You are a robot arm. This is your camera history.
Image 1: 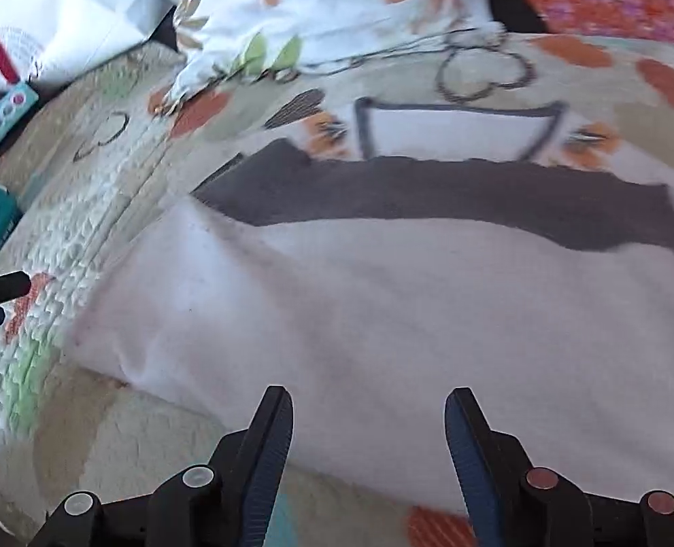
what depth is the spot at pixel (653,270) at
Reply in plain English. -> Roughly 17.2 centimeters.
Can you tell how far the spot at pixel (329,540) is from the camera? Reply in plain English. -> Estimated at 16.7 centimeters.
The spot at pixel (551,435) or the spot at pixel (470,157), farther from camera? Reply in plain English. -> The more distant is the spot at pixel (470,157).
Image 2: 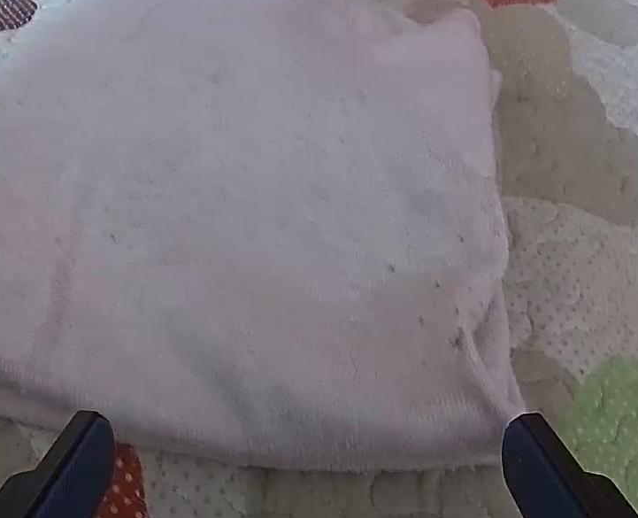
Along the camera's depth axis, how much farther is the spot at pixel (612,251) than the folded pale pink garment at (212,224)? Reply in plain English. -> It's 5.4 centimeters farther away.
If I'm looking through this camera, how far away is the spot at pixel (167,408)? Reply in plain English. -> That's 13.9 centimeters.
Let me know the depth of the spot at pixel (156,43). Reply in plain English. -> Approximately 20.8 centimeters.
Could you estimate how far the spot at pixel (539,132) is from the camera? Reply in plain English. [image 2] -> Depth: 26.6 centimeters.
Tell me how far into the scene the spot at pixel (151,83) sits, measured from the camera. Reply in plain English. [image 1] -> Around 62.1 centimeters.
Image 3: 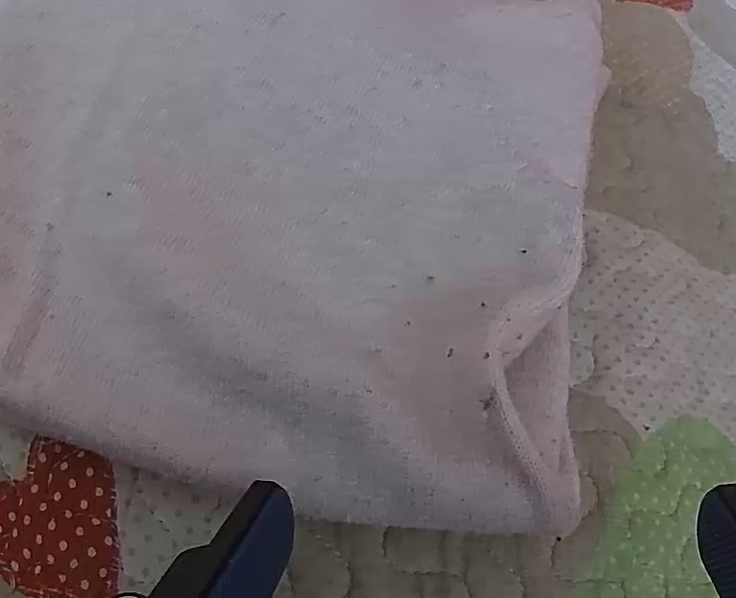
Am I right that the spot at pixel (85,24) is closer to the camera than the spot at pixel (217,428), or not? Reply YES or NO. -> NO
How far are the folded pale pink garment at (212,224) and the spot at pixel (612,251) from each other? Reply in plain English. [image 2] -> ~17.4 centimeters
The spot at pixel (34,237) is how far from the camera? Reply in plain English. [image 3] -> The spot at pixel (34,237) sits about 13.1 centimeters away.
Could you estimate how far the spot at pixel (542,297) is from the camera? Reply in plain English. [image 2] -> Around 20.2 centimeters.
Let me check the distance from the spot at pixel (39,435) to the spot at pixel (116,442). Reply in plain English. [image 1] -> Around 9.6 centimeters, point to point.
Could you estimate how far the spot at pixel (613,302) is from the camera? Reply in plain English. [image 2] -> Somewhere near 20.2 centimeters.
